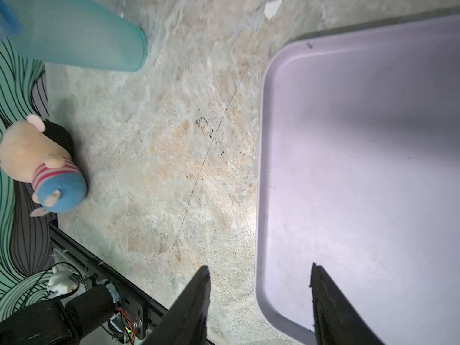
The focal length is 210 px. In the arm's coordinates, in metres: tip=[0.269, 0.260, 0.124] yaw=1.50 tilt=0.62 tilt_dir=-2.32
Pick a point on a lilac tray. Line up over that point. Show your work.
Lilac tray: pixel (401, 149)
Going straight down, the gripper lands at: (315, 206)
Offset right in the image ≈ 0.065 m
Offset up in the image ≈ 0.052 m
Image right, in the arm's axes = (cos(yaw), sin(yaw)) = (cos(1.50), sin(1.50)) = (0.071, 0.997)
Image up, in the arm's axes = (-sin(yaw), cos(yaw)) = (-0.997, 0.071)
Move = offset right × image right + offset up × image up = 0.065 × (0.071, 0.997) + 0.052 × (-0.997, 0.071) = (-0.047, 0.068) m
New position = tip + move = (0.269, 0.260) + (-0.047, 0.068) = (0.222, 0.328) m
Length of the move = √((-0.047)² + 0.068²) = 0.083 m
Already lined up (within 0.02 m)? 0.083 ≥ 0.02, so no
